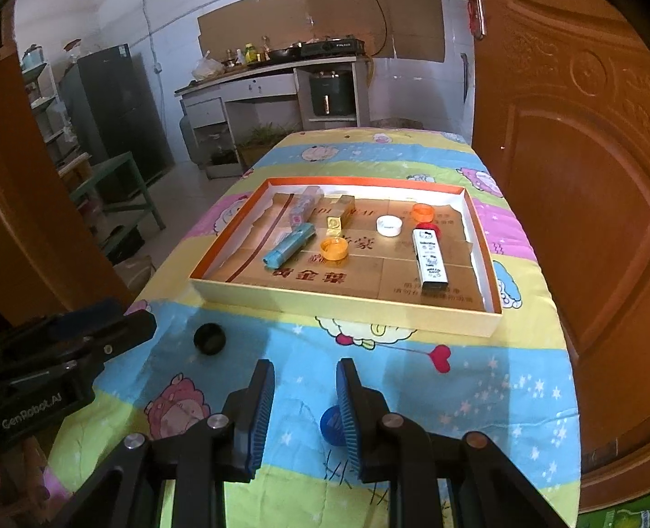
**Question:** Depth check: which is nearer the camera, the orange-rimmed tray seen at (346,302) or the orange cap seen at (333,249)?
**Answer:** The orange-rimmed tray.

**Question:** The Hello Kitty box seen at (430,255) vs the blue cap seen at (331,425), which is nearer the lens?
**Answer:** The blue cap.

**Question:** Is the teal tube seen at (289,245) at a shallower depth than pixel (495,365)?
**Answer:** No.

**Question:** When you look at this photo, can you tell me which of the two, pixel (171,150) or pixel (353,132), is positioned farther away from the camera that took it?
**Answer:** Pixel (171,150).

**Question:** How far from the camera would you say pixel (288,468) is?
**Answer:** 15.6 cm.

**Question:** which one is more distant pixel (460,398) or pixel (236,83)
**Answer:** Pixel (236,83).

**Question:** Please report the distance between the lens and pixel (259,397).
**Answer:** 8.2 cm.

